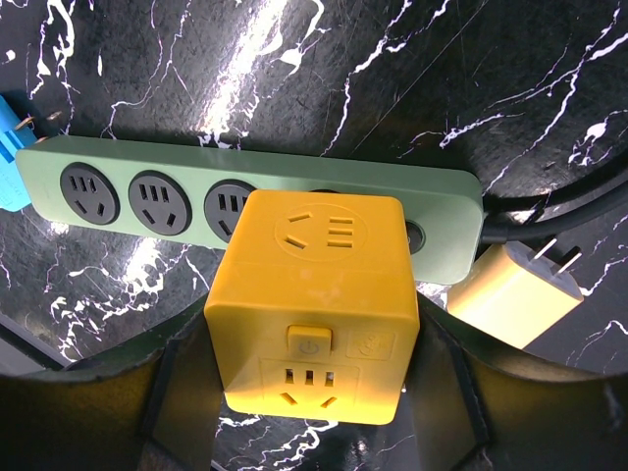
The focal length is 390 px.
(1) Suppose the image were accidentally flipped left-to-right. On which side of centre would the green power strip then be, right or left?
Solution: Left
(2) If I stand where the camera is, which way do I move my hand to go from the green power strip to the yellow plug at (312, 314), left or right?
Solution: Left
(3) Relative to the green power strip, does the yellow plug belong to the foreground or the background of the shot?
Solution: The foreground
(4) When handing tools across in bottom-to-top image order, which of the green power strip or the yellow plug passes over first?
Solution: The yellow plug
